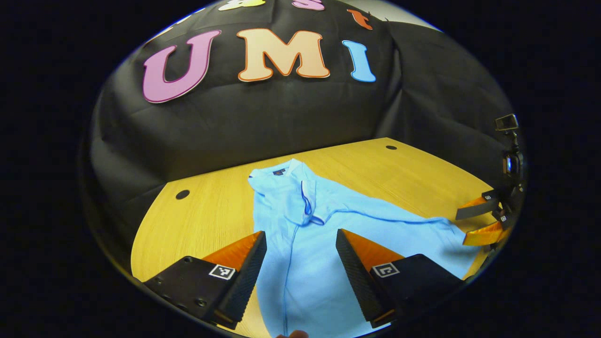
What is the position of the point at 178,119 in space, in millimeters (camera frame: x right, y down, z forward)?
(-405, -191, 355)

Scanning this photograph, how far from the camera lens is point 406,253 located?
0.154 metres

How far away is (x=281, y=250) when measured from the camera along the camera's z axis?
199 millimetres

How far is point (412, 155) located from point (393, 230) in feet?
1.467

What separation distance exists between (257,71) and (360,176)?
0.489 metres

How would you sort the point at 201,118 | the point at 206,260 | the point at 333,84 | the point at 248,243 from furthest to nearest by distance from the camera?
the point at 333,84 → the point at 201,118 → the point at 248,243 → the point at 206,260

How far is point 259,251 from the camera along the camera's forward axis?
113mm

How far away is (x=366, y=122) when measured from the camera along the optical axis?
641 millimetres

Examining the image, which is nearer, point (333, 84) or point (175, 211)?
point (175, 211)

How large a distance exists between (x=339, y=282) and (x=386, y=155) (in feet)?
1.640

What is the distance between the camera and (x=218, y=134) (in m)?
0.449

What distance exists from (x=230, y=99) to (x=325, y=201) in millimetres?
445

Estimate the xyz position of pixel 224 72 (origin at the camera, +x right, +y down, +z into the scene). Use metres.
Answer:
(-0.243, -0.351, 0.341)

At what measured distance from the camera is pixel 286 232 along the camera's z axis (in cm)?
23.0

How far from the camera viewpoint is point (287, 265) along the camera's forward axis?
17.3 centimetres

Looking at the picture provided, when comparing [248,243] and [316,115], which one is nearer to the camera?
[248,243]

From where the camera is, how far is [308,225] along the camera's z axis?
0.240 m

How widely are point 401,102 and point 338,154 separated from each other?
0.584 meters

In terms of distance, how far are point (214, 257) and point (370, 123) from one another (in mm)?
776

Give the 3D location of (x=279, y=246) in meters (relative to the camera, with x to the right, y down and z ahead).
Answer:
(-0.033, 0.137, 0.206)

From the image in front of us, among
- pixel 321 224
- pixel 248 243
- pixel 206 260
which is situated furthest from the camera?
pixel 321 224

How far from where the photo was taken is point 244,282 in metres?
0.065

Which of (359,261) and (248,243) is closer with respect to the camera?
(359,261)
